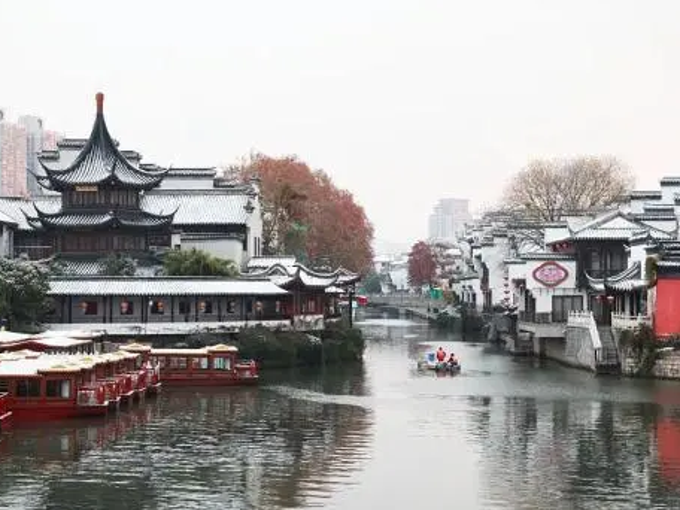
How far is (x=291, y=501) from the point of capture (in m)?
31.0

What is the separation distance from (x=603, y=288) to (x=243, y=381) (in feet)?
91.8

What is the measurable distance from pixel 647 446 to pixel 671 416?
305 inches

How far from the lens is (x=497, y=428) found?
44.9 m

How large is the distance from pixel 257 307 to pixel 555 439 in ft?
106

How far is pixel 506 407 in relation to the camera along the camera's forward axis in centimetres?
5162

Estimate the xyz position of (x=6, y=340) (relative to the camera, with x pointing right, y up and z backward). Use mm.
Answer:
(-14898, -3833, -54694)

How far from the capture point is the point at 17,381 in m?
45.5

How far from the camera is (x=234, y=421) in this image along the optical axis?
46.7 meters

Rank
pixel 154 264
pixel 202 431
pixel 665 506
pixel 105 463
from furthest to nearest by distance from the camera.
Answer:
pixel 154 264
pixel 202 431
pixel 105 463
pixel 665 506

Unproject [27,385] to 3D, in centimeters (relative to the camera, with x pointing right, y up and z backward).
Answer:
(-1165, -487, -4563)

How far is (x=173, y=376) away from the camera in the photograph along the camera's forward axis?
199 ft

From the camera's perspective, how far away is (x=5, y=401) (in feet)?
146

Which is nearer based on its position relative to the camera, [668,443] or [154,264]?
[668,443]

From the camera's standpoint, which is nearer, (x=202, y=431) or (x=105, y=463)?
(x=105, y=463)

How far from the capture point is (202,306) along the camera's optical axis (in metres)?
70.5

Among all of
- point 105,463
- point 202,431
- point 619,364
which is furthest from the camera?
point 619,364

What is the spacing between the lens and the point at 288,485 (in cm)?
3313

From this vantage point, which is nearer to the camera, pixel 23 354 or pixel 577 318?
pixel 23 354

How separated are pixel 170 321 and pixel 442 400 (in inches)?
830

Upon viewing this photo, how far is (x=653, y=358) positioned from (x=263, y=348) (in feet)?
69.5

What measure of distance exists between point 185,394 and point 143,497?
83.7ft

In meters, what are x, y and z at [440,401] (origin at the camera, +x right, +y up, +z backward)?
(4.44, -6.49, -54.03)
